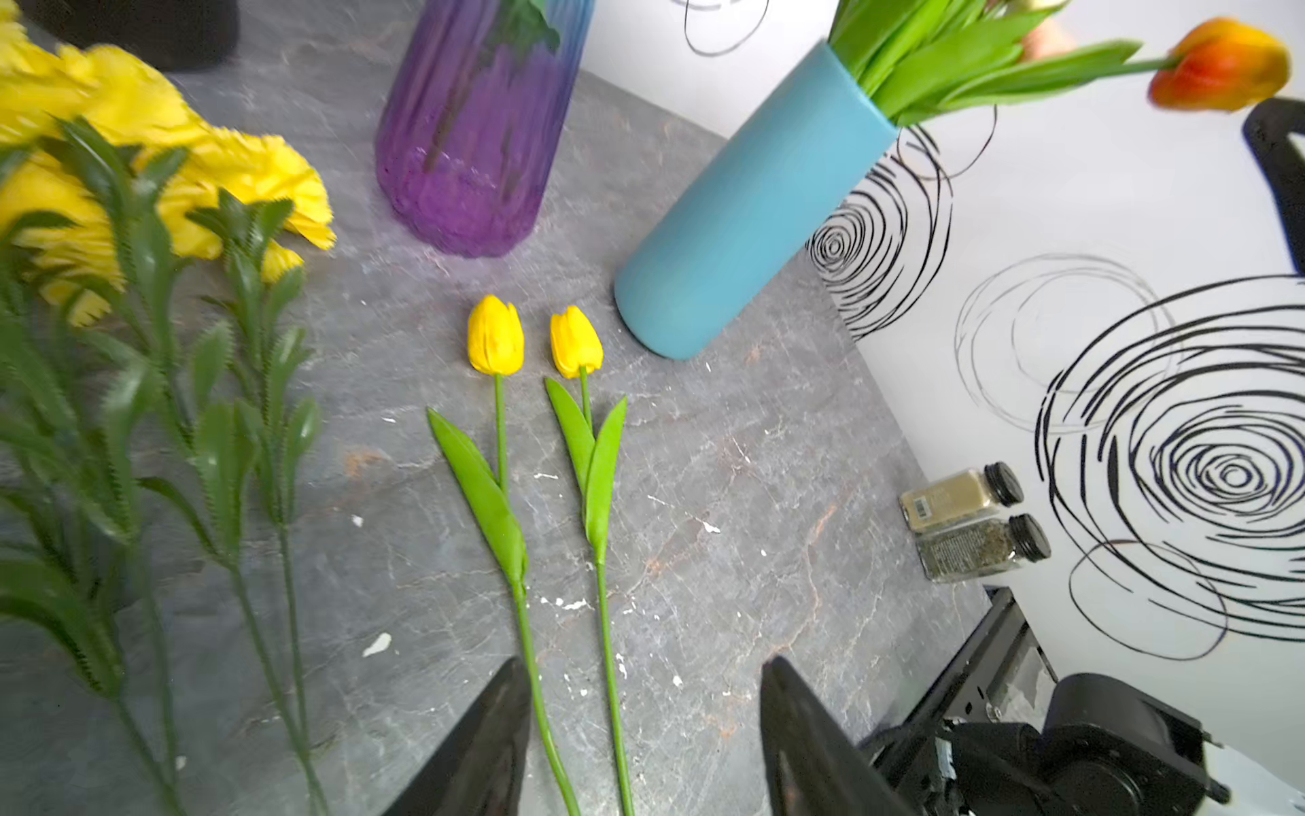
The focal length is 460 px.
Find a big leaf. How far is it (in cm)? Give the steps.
Position in the image: (486, 500)
Opposite edges: (446, 420), (524, 576)
Size in pixels = sqrt((524 - 446)^2 + (576 - 420)^2) = 174 px
Physical size ≈ 9.1 cm
Depth = focal length * physical size / size in pixels = 460 * 9.1 / 174 = 24.1 cm
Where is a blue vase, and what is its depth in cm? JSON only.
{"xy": [781, 174], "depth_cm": 28.0}
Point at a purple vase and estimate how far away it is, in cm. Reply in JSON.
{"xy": [469, 131], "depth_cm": 25.8}
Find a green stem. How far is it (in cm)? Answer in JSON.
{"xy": [518, 590], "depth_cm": 23.9}
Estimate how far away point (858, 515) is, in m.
0.47
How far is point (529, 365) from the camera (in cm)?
31.7
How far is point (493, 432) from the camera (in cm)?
28.0
